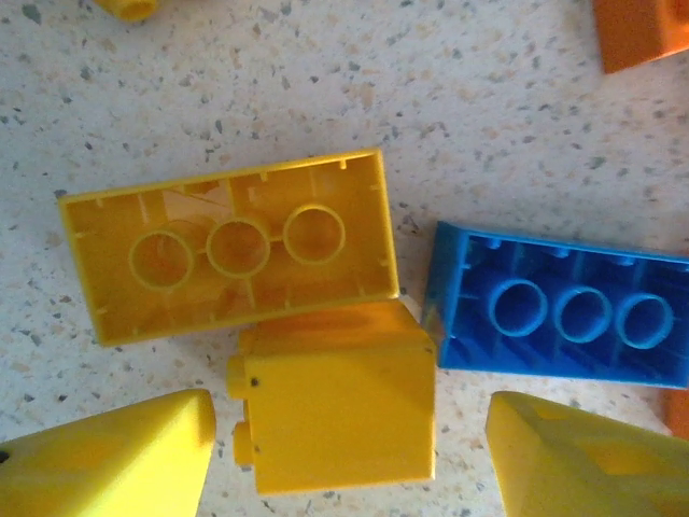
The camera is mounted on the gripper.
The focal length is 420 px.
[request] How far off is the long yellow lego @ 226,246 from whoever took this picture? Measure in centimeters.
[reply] 8.8
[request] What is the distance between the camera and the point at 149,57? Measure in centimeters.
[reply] 9.7
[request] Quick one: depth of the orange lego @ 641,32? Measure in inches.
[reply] 3.7
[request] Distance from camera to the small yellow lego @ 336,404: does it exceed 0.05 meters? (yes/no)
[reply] Yes
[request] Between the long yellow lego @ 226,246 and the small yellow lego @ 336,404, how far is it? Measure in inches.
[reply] 1.6
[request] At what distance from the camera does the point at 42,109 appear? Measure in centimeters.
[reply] 9.7
